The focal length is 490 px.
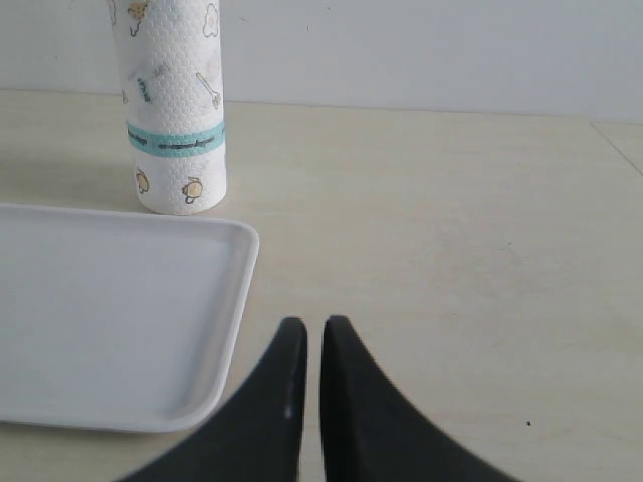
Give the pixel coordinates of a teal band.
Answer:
(177, 144)

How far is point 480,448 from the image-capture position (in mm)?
278

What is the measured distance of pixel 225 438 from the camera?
0.068 m

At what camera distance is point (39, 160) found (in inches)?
20.53

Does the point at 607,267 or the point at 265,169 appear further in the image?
the point at 265,169

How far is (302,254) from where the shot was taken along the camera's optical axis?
41.1 centimetres

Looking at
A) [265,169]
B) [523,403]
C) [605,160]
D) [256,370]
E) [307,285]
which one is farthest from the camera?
[605,160]

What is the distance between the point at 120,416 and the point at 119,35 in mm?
266

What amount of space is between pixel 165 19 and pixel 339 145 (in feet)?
0.876

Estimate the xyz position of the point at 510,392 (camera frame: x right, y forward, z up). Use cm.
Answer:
(11.8, 31.0, -10.7)

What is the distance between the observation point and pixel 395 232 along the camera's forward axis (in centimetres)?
44.2

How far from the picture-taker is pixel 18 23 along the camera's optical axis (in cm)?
61.8

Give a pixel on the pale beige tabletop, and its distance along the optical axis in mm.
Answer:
[453,200], 490 mm

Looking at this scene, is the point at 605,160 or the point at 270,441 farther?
the point at 605,160

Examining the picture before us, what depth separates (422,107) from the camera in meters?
0.663

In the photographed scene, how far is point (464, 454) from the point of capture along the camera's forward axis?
0.218 ft

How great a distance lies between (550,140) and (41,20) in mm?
642

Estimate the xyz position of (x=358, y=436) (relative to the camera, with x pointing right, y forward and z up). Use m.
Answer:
(0.005, 0.070, -0.030)

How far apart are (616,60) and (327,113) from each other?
36.2 cm
